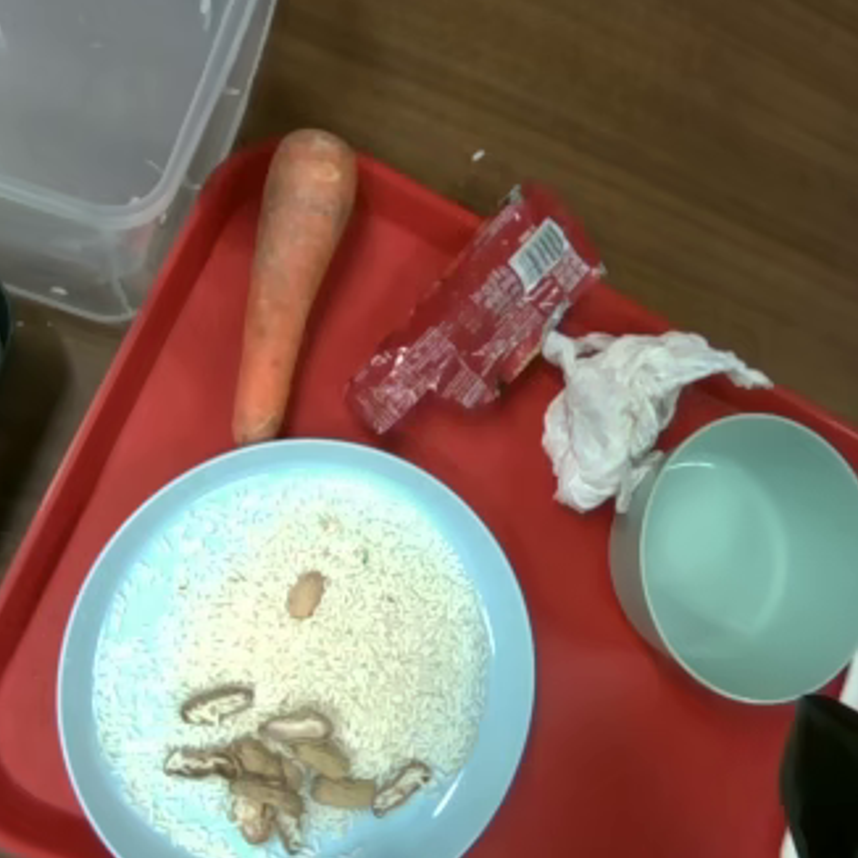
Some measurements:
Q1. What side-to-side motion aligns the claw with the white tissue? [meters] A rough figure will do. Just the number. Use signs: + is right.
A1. +0.11

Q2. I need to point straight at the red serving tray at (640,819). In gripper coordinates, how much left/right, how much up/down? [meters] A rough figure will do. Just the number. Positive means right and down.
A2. (+0.12, +0.24)

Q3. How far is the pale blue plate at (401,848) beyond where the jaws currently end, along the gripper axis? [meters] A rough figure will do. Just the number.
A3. 0.16

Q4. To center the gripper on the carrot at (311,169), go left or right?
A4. left

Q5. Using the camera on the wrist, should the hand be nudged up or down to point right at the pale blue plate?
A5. down

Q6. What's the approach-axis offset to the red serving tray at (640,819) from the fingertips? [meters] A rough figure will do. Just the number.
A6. 0.19

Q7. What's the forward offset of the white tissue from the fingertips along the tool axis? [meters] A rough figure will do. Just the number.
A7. 0.27

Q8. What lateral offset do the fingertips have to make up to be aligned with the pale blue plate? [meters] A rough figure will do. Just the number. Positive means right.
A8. +0.01

